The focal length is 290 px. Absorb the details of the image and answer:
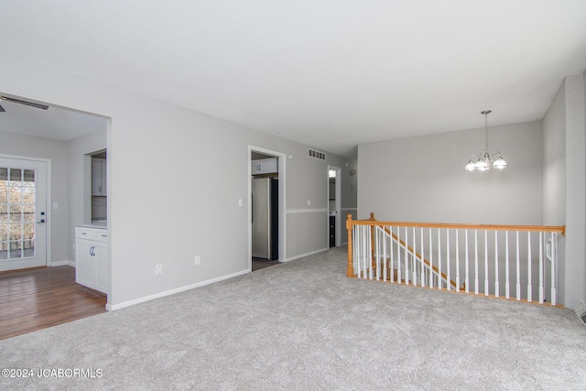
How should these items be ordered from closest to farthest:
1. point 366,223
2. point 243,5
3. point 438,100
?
point 243,5 → point 438,100 → point 366,223

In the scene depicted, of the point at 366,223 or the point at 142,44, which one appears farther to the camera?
the point at 366,223

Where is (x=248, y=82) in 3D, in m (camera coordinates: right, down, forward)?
(-0.47, -1.20, 3.11)

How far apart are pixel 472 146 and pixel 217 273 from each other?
4.83 m

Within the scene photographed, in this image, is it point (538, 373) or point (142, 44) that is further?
point (142, 44)

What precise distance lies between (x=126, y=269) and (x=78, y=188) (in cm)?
330

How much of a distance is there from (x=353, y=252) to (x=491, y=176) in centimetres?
274

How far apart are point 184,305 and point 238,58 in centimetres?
261

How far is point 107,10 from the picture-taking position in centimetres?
193

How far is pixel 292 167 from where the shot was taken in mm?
5855

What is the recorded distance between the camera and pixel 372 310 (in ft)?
9.92

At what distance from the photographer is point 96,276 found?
3727mm

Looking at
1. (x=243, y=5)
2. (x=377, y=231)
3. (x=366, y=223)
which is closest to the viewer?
(x=243, y=5)

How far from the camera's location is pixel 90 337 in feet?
8.09

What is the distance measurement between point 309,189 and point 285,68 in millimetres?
3783

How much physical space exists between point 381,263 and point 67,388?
4.81 m

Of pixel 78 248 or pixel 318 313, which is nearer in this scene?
pixel 318 313

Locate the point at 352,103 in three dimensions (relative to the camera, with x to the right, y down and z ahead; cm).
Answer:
(77, -119, 376)

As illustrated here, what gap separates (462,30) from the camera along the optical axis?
2189 mm

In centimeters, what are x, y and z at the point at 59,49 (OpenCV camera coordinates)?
(-193, -120, 241)

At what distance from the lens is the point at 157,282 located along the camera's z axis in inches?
138

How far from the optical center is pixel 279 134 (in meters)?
5.33

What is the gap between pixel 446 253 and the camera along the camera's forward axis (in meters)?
5.36
